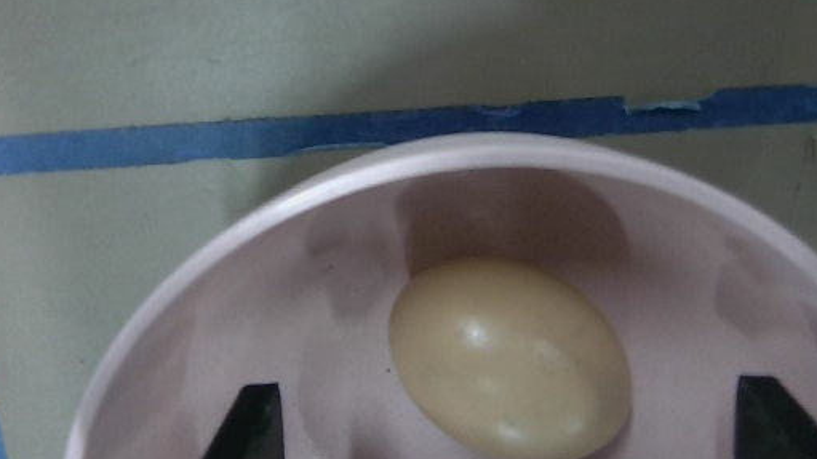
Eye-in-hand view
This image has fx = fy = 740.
by how far is the egg above or below the gripper axis in the wrist cam image
No need to be exact. -> up by 0.01 m
What's the left-right and up-down distance between where the gripper is pointing and the pink bowl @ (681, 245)? No need to be exact. -> right by 0.04 m, then up by 0.03 m
